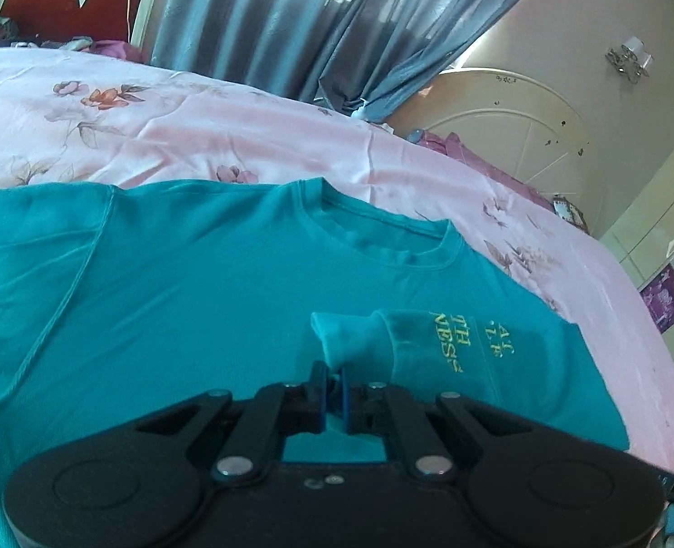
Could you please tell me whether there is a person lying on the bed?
No, nobody is visible.
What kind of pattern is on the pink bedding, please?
A floral print
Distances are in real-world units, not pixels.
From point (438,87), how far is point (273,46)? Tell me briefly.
About 755 millimeters apart.
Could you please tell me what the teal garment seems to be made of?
Soft knit fabric
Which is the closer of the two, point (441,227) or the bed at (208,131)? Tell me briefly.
The bed at (208,131), I think.
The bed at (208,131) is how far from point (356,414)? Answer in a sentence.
The distance is about 298 millimeters.
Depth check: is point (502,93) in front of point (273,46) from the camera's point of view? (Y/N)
N
